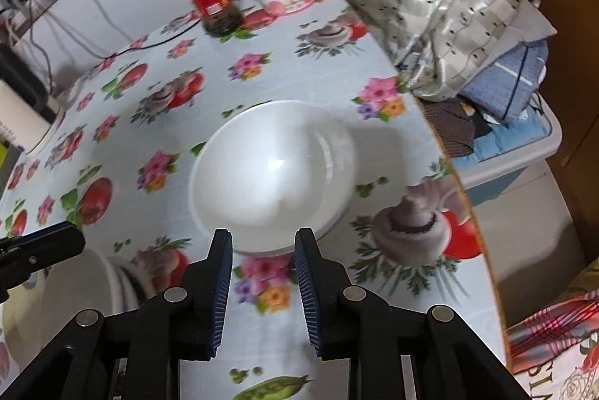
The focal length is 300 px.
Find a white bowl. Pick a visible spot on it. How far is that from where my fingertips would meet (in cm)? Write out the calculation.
Where the fingertips would meet: pixel (262, 242), depth ≈ 12.9 cm
White bowl: pixel (278, 171), depth ≈ 21.4 cm
Ahead = object depth - fingertip depth = 21.4 - 12.9 = 8.5 cm
Right of the fingertips ≈ 1.2 cm
Down from the fingertips ≈ -2.9 cm
Total distance = sqrt(ahead^2 + right^2 + down^2) = sqrt(8.5^2 + 1.2^2 + (-2.9)^2) = 9.1 cm
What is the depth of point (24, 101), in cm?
44.6
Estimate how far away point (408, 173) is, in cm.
20.2
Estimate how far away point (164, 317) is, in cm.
6.7
